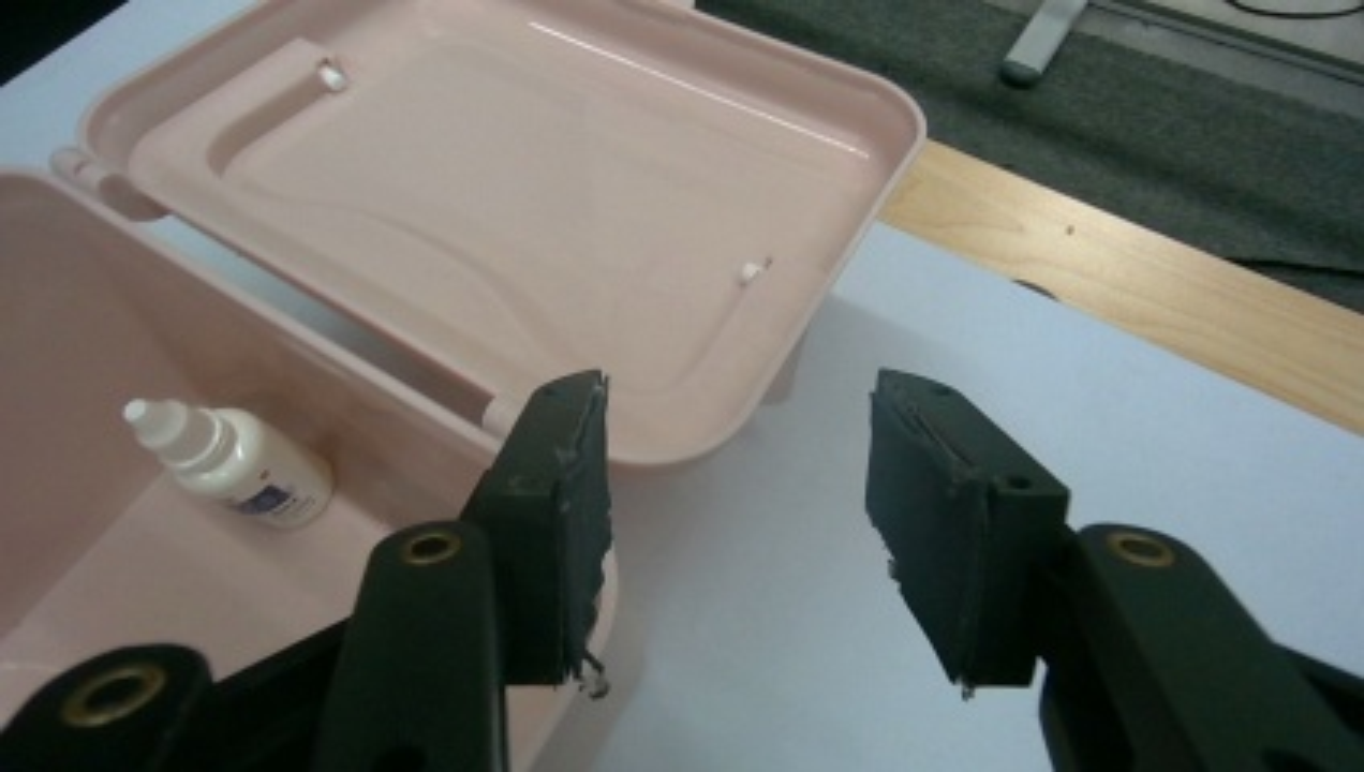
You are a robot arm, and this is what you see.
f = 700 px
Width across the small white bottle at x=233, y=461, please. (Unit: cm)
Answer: 2.8
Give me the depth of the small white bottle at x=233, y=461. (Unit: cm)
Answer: 22.3
